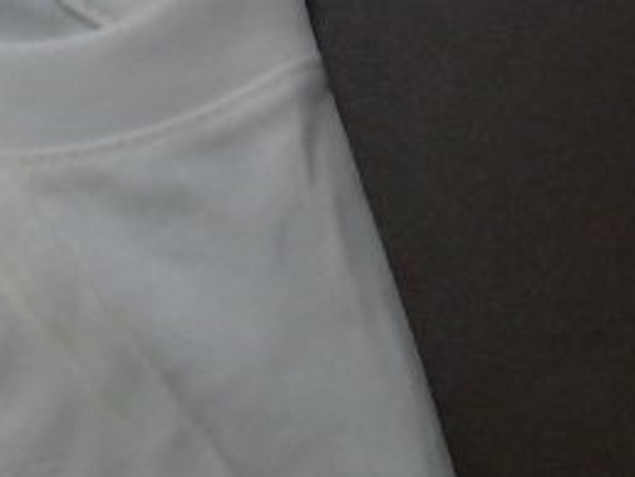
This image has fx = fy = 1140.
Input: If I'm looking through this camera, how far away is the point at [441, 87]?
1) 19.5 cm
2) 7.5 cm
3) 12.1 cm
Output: 1) 19.5 cm
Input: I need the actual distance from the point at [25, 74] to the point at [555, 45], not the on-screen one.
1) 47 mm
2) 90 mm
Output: 2) 90 mm
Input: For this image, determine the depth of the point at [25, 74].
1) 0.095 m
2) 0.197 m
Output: 2) 0.197 m
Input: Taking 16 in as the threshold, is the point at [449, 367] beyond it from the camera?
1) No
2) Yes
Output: 1) No
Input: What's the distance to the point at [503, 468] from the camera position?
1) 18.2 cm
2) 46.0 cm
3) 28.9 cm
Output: 1) 18.2 cm
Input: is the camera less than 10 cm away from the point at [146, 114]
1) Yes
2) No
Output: 2) No
